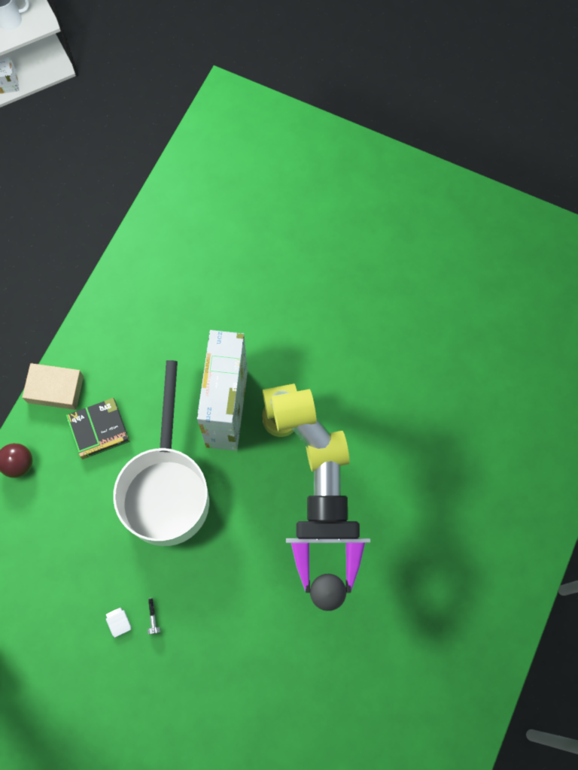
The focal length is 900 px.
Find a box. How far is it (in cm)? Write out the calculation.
Location: (53, 386)
Edge pixels: (26, 382), (79, 390)
Size in pixels = sqrt((79 - 26)^2 + (390 - 382)^2) = 54 px
Actual size: about 10.5 cm
Distance from the camera = focal length * actual size / size in pixels = 900 * 10.5 / 54 = 175.0 cm
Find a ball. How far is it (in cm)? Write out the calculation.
Location: (328, 592)
Edge pixels: (328, 574), (328, 610)
Size in pixels = 610 - 574 = 36 px
Actual size: about 5.5 cm
Distance from the camera = focal length * actual size / size in pixels = 900 * 5.5 / 36 = 137.5 cm
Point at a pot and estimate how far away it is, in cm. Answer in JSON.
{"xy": [162, 485], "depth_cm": 173.6}
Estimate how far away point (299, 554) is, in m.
1.386
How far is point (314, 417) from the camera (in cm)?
137.1
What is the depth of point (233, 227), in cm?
190.9
